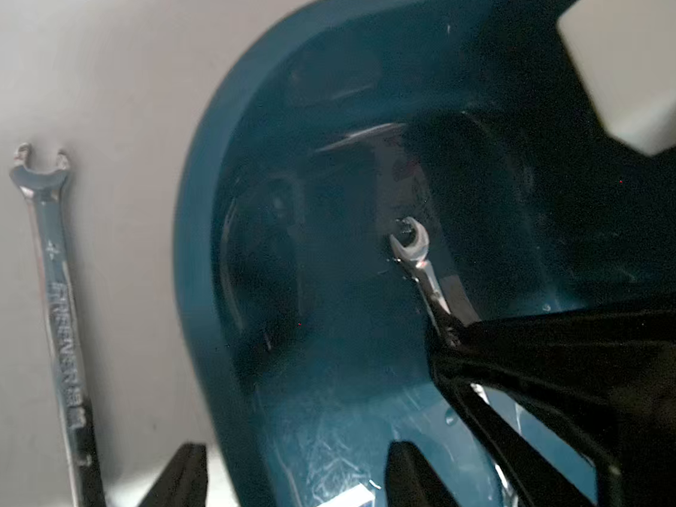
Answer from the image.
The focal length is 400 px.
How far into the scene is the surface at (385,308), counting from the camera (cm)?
14.0cm
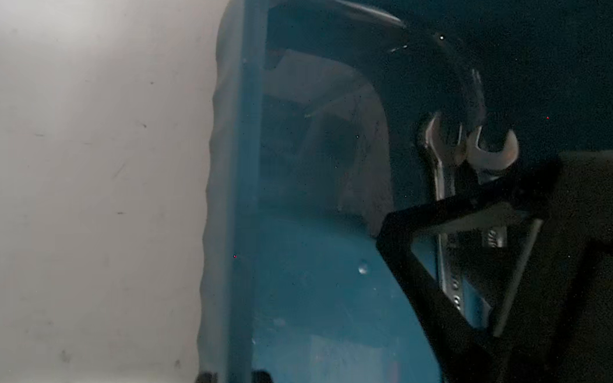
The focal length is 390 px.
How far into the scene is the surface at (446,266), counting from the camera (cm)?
18.4cm
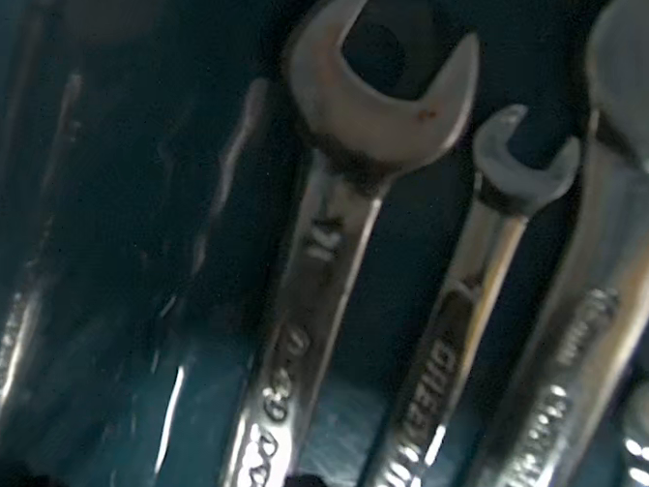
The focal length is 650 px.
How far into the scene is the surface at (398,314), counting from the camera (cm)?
11.8cm
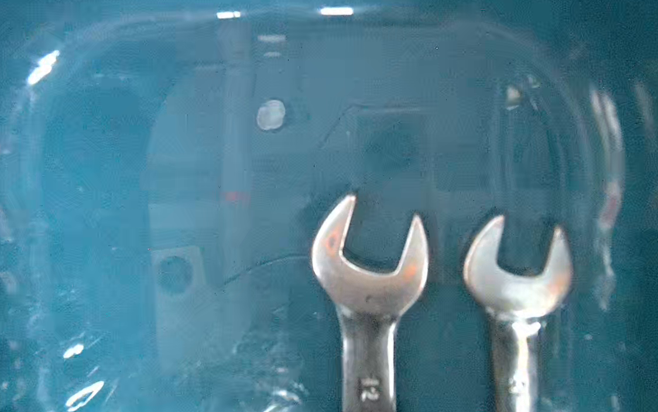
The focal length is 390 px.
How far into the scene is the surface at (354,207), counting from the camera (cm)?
8.6cm
